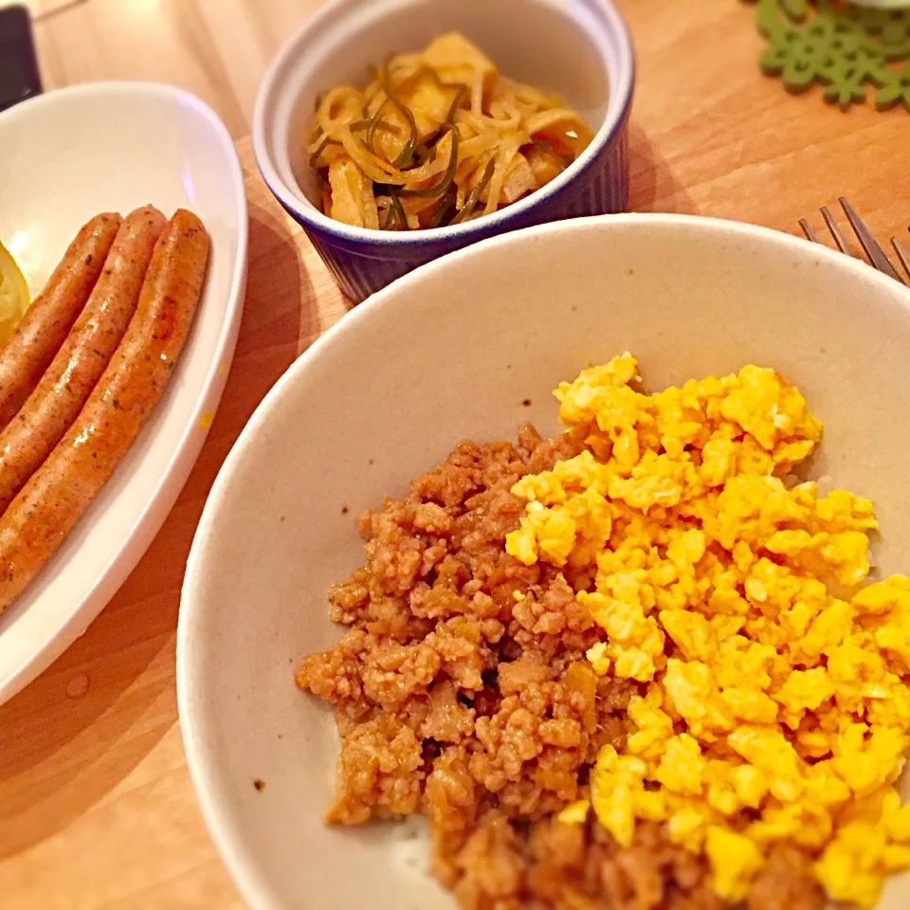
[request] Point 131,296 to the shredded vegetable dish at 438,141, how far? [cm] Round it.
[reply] around 9 centimeters
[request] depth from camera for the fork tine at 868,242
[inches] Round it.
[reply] around 12 inches
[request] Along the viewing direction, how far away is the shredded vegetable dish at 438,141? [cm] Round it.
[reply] around 34 centimeters
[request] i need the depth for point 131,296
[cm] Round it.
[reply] around 35 centimeters
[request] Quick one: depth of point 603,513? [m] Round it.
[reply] around 0.28 meters
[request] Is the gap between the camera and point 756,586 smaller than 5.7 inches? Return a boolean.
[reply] false
